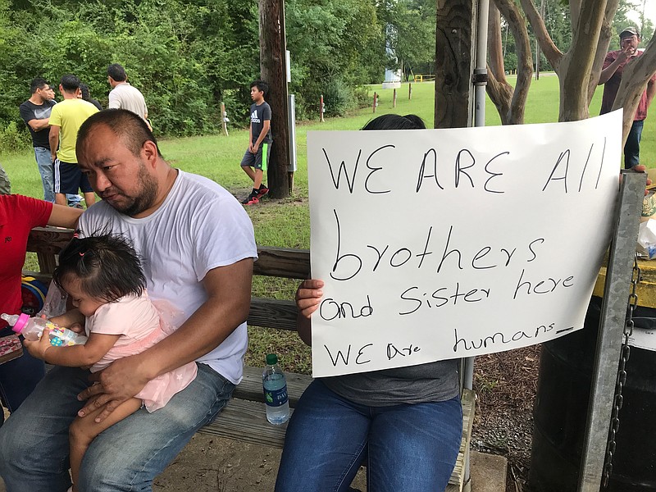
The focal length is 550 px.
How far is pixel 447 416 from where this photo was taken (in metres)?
1.73

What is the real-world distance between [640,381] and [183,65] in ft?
69.7

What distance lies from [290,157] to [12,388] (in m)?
6.17

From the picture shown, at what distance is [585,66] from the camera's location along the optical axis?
3.02 m

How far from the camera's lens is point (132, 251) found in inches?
76.2

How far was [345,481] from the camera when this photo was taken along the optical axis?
170cm

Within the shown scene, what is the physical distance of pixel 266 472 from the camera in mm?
2584

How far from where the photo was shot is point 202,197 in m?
1.97

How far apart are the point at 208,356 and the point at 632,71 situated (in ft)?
9.38

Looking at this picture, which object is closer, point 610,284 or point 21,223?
point 610,284

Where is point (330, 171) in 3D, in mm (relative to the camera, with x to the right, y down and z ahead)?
(5, -194, 1434)

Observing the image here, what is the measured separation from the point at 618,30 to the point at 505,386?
619 centimetres

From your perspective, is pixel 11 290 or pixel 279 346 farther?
pixel 279 346

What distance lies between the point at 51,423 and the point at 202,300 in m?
0.66

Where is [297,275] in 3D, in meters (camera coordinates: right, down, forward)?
(-0.13, 0.12, 2.31)

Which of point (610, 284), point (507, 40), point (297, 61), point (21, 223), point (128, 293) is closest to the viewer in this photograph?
point (610, 284)

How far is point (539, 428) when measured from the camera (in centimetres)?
226

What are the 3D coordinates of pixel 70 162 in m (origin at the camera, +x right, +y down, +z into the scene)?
(-3.34, -1.08, 7.12)

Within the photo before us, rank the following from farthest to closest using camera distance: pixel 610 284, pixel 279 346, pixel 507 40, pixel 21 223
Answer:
pixel 507 40
pixel 279 346
pixel 21 223
pixel 610 284

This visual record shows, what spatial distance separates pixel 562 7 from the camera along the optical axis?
16.2ft

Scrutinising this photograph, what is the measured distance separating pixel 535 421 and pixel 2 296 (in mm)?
2282

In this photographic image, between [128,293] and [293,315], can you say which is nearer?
[128,293]

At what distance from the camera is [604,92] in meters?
6.62
